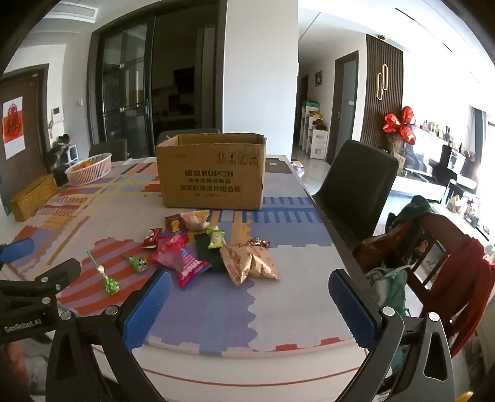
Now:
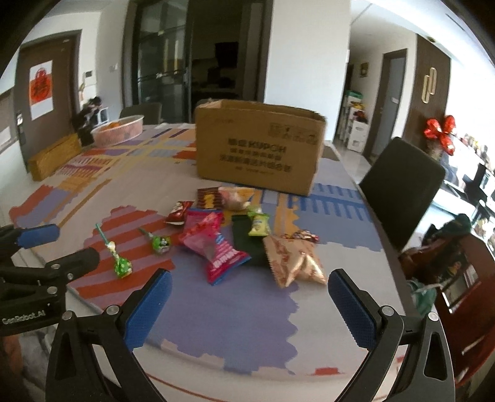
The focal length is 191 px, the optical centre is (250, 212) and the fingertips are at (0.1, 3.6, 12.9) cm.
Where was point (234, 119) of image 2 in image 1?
[187, 153]
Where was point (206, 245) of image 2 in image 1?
[174, 260]
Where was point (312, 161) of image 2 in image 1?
[257, 179]
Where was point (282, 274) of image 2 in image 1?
[236, 274]
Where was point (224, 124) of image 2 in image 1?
[179, 159]
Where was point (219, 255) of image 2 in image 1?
[185, 266]
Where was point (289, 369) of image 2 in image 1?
[253, 347]
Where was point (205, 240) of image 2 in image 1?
[174, 256]
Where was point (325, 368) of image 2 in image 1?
[284, 345]
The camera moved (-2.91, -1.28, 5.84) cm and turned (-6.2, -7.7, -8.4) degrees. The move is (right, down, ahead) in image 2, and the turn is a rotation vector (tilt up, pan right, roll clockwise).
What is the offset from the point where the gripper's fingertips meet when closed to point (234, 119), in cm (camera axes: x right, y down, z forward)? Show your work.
In image 1: (187, 153)
Lens distortion: too large to triangulate
Depth by eye ≈ 29.3 cm
Right of the camera ≈ -2.7 cm
Down from the camera ≈ -15.8 cm
Offset = (right, down, depth) − fingertips = (-2.7, -15.8, 29.3) − (0.1, 3.6, 12.9) = (-2.8, -19.4, 16.4) cm
Between the fingers? no
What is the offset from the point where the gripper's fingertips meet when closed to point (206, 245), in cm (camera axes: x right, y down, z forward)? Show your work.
In image 1: (174, 260)
Lens distortion: too large to triangulate
Depth by eye ≈ 21.2 cm
Right of the camera = (x − centre x) × depth ÷ focal length = (206 − 250) × 21.2 ÷ 191 = -4.9 cm
Down from the camera = (y − centre y) × depth ÷ focal length = (245 − 212) × 21.2 ÷ 191 = 3.7 cm
Offset = (right, down, depth) − fingertips = (-4.9, 3.7, 21.2) − (0.1, 3.6, 12.9) = (-5.0, 0.1, 8.3) cm
Between the fingers? no
